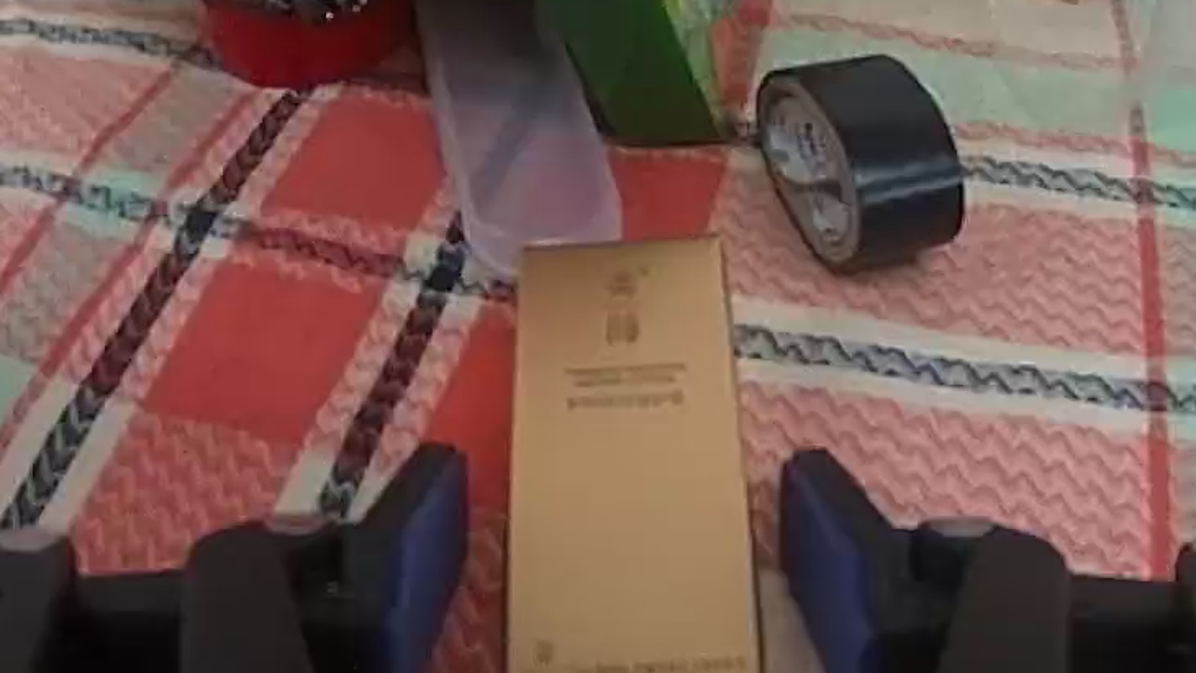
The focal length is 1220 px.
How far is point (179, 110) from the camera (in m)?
0.25
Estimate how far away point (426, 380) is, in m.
0.19
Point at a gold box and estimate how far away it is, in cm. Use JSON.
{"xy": [629, 524], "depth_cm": 13.2}
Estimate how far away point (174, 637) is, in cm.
8.7
